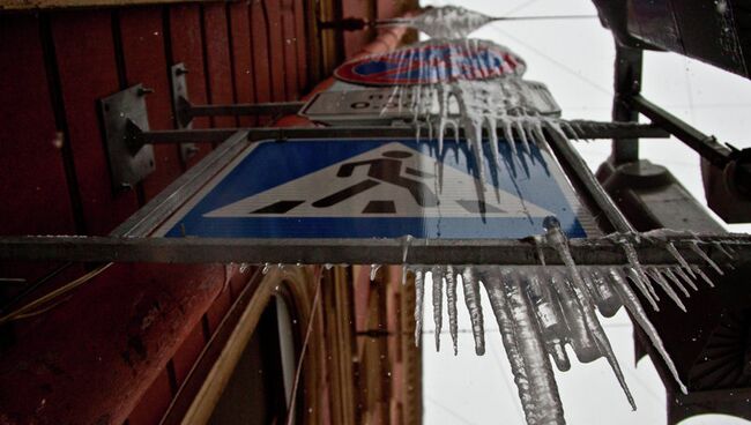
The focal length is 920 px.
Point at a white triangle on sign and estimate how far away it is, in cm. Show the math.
Position in the image: (381, 191)
Edge pixels: (205, 215), (548, 211)
Size in the image = √((548 - 205)² + (215 - 211)²) = 343 px
Actual size ≈ 59.9 cm
Depth = focal length · actual size / size in the image = 920 · 59.9 / 343 = 160.7 cm
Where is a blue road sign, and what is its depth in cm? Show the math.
Position in the image: (381, 194)
Edge pixels: (166, 222), (572, 191)
Size in the image = √((572 - 166)² + (222 - 191)²) = 407 px
Actual size ≈ 71.0 cm
Depth = focal length · actual size / size in the image = 920 · 71.0 / 407 = 160.5 cm
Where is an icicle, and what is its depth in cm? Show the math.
Position in the image: (599, 333)
Edge pixels: (570, 268), (634, 409)
Size in the image = √((634 - 570)² + (409 - 268)²) = 155 px
Actual size ≈ 23.3 cm
Depth = focal length · actual size / size in the image = 920 · 23.3 / 155 = 138.3 cm
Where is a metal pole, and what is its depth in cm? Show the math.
Position in the image: (372, 131)
Edge pixels: (132, 135), (663, 131)
Size in the image = √((663 - 132)² + (135 - 131)²) = 531 px
Actual size ≈ 112.5 cm
Depth = focal length · actual size / size in the image = 920 · 112.5 / 531 = 194.9 cm
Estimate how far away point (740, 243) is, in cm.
136.0
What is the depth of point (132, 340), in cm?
145.8
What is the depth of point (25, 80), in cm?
156.3
